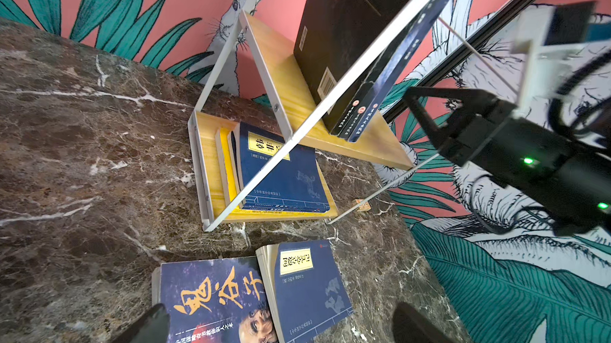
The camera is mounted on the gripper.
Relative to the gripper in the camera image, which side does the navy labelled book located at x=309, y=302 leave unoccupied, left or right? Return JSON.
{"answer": "left"}

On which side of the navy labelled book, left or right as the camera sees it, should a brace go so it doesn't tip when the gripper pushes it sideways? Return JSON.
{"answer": "right"}

